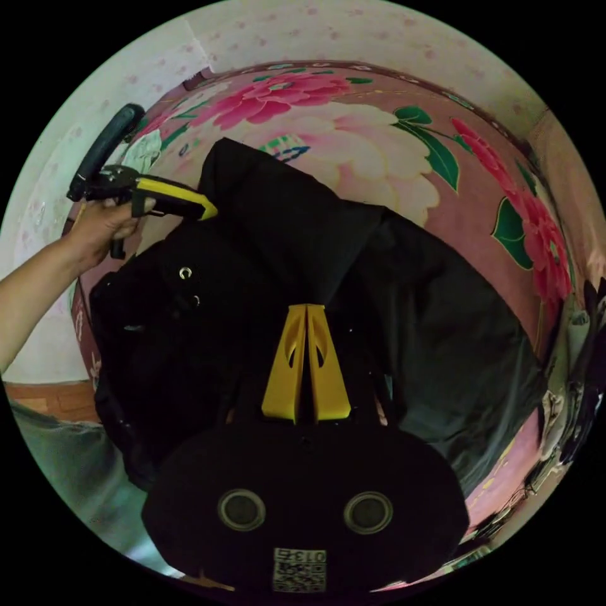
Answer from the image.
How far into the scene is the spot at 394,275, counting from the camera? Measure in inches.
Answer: 7.8 in
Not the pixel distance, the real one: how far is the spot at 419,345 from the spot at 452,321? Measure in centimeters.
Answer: 6.1 cm
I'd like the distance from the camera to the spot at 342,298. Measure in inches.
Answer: 8.1 in
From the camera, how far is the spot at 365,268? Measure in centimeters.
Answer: 20.0 cm
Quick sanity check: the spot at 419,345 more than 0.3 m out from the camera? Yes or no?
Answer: no
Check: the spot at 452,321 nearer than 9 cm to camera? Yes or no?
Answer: no
